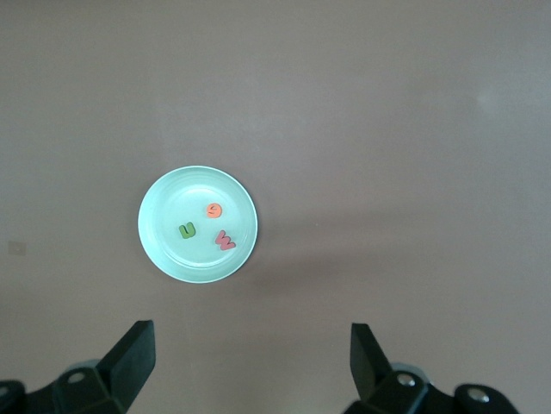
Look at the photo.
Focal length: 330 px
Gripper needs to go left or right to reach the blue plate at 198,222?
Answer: left
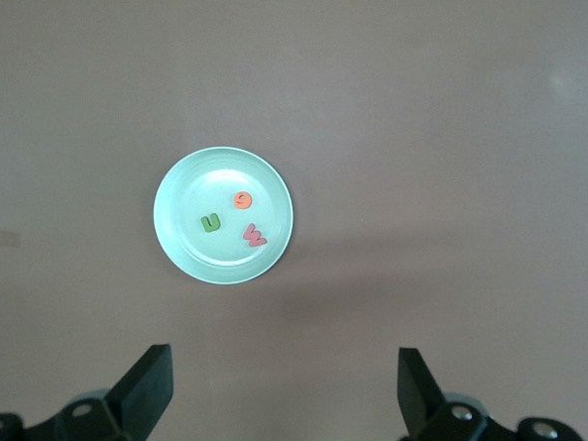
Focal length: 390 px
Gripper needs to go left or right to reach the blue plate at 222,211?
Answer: left
